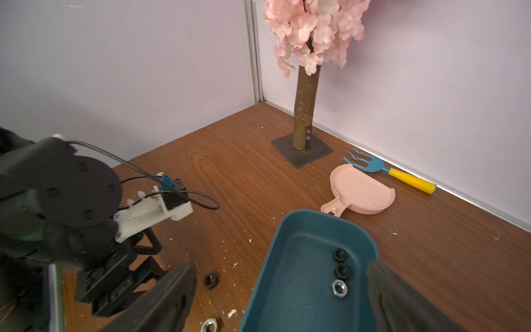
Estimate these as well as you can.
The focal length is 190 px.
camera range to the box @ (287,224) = 13.9 inches
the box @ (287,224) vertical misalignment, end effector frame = 6.2 inches down
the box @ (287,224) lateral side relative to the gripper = right
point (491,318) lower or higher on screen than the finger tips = lower
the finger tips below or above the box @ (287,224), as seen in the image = below
